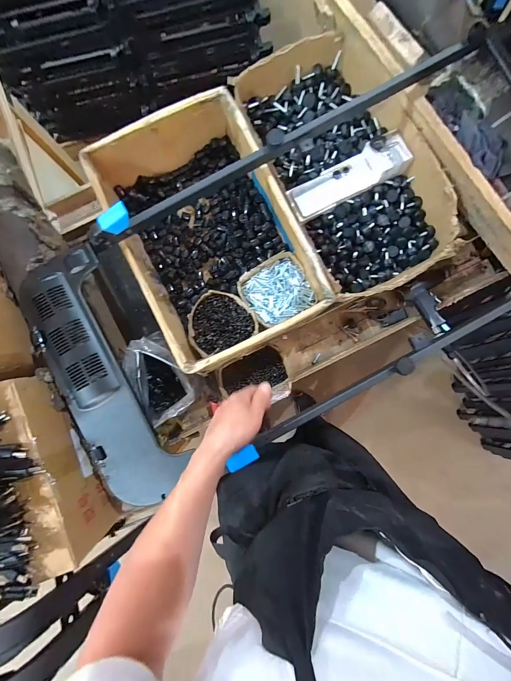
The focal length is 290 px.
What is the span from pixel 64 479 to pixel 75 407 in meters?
0.144

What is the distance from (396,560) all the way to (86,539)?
51.9 cm

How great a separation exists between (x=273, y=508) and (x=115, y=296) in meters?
0.684

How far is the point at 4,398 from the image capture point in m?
0.484

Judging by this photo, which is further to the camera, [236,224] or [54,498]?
[236,224]

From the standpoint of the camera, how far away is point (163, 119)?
621 mm

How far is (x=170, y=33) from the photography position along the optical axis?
3.482ft

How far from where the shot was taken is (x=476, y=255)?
0.818 metres

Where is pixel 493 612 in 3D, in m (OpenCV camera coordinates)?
(0.190, 0.217, 0.228)

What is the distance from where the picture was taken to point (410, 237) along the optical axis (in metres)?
0.713

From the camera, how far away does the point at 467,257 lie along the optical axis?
0.831 metres

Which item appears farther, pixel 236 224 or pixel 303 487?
pixel 236 224

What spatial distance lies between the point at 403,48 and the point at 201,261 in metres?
0.683

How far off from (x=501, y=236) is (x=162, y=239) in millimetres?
802

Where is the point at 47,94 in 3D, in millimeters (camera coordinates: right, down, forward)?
(-847, -1003, 1161)

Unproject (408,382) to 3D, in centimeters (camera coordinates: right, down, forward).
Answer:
(84.8, 23.2, 158.2)

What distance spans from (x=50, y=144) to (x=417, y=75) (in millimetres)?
1133

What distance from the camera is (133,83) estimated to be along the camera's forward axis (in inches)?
44.88

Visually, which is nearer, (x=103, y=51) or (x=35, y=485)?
(x=35, y=485)

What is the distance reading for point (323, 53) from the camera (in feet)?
2.287

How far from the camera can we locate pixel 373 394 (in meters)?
1.748

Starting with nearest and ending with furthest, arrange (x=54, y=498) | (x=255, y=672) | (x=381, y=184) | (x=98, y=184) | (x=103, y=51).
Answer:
(x=255, y=672) → (x=54, y=498) → (x=98, y=184) → (x=381, y=184) → (x=103, y=51)

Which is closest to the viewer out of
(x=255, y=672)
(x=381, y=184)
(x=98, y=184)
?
(x=255, y=672)
